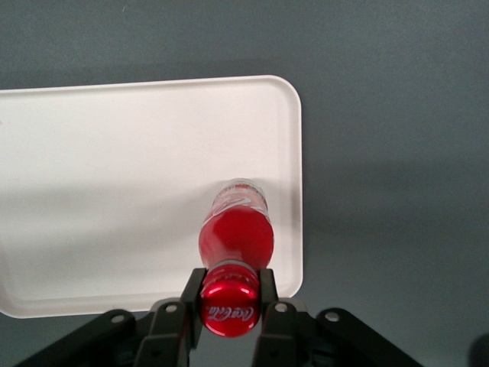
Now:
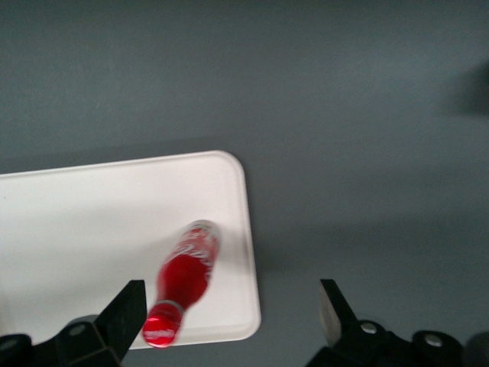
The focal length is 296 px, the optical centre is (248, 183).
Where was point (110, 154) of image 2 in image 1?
[138, 72]
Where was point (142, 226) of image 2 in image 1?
[172, 166]
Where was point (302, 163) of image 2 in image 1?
[369, 98]
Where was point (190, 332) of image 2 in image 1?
hidden
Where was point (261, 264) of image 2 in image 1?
[309, 218]
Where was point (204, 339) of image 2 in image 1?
hidden
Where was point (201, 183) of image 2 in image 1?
[248, 115]
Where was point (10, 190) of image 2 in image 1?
[9, 113]
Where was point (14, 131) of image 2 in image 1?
[15, 34]
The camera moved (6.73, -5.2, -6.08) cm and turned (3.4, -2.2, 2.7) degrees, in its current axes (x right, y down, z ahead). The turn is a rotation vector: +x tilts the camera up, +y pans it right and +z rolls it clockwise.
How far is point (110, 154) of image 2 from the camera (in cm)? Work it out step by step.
Same point in image 1: (138, 72)
Lens distortion: small
Without the rotation = (138, 72) rotated by (-3.4, 2.2, -2.7) degrees = (148, 98)
Shift in y = 98 - 154 = -56 px
Pixels from centre = 98 - 183 = -85 px
Depth = (focal length * move down - pixels from centre * move ahead) / shift = (296 * (-5.2) - (-85) * (-6.08)) / (-56) = (-1539.2 - 516.8) / (-56) = -2056 / (-56) = 36.7 cm
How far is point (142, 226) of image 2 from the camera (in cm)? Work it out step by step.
Same point in image 1: (172, 166)
Lens distortion: small
Without the rotation = (172, 166) rotated by (-3.4, 2.2, -2.7) degrees = (184, 187)
Shift in x = 184 - 142 = 42 px
Pixels from centre = 184 - 248 = -64 px
Depth = (focal length * move right - pixels from centre * move ahead) / shift = (296 * 6.73 - (-64) * (-6.08)) / 42 = (1992.08 - 389.12) / 42 = 1602.96 / 42 = 38.2 cm
